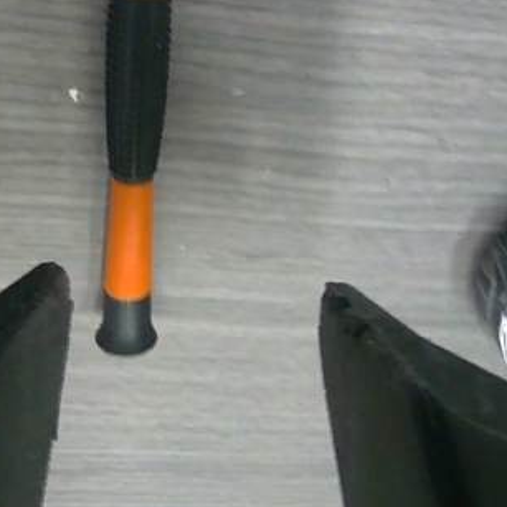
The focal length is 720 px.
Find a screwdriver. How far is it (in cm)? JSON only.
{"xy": [141, 2], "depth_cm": 13.9}
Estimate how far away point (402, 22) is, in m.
0.16
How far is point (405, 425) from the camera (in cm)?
8.4
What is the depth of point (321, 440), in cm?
22.6
